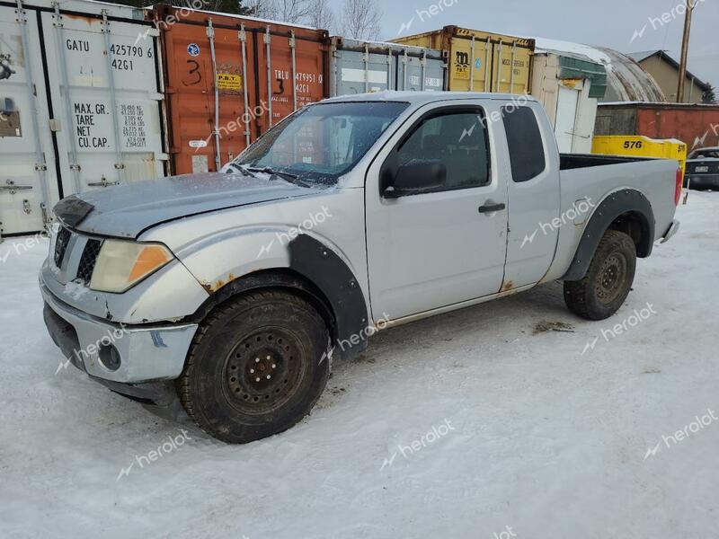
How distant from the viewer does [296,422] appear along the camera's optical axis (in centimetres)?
311

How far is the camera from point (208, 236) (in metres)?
2.65

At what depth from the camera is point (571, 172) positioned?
4.33 m

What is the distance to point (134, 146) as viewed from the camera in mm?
7824

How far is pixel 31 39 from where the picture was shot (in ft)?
22.6

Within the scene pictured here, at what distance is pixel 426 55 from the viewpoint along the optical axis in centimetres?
1017

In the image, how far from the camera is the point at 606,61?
2633 cm

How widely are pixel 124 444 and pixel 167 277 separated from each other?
1.06m

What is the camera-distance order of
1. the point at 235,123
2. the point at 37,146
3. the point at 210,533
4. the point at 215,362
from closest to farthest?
the point at 210,533 < the point at 215,362 < the point at 37,146 < the point at 235,123

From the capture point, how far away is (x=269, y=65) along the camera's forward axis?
28.0 feet

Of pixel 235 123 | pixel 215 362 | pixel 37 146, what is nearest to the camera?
pixel 215 362

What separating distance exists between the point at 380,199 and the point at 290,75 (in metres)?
6.33

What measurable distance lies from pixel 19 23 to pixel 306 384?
650cm

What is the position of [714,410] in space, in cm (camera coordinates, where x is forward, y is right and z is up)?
(335, 214, -85)

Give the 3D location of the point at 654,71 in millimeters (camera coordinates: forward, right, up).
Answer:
(41125, 21819, 14645)

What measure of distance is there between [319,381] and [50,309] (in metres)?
1.52

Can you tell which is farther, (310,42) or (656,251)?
(310,42)

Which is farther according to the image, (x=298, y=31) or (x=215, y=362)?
(x=298, y=31)

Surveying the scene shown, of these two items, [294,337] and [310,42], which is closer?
[294,337]

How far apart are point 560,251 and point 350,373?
1.89 meters

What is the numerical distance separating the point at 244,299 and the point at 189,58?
6.30m

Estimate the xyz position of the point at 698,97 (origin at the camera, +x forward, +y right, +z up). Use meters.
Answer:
(43.66, 26.62, 13.50)

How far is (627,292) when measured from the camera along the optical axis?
16.6 feet
